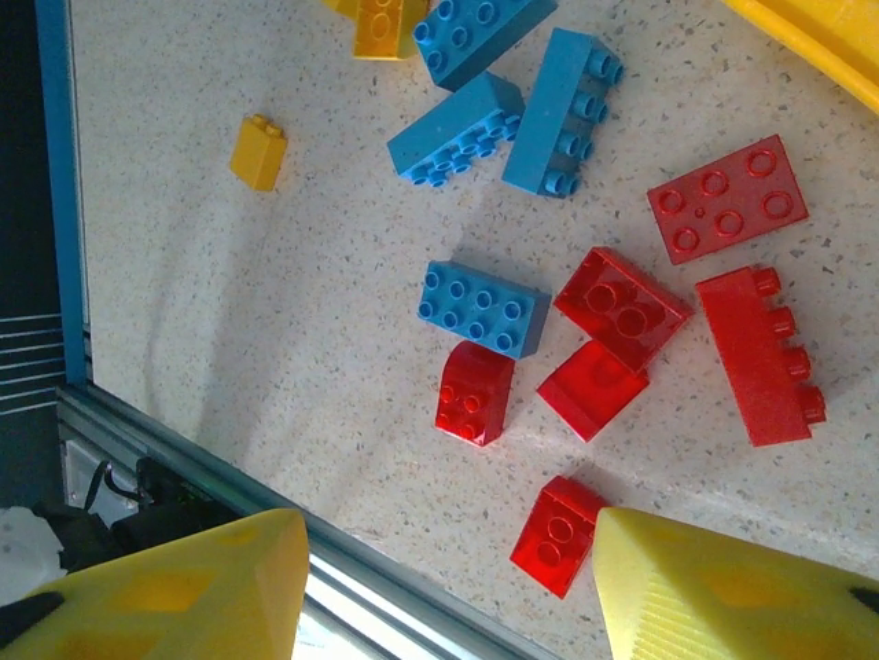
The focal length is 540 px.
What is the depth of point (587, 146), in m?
0.232
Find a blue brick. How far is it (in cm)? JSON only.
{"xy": [578, 69], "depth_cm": 21.1}
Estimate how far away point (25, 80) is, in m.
0.577
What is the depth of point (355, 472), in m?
0.365
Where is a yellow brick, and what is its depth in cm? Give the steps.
Pixel: (261, 147)
Endpoints: (248, 184), (268, 121)
Apparent size = √((268 - 248)² + (184 - 121)²) = 66 px
True size ≈ 4.3 cm
Depth = focal length × true size / apparent size = 540 × 4.3 / 66 = 35.2 cm
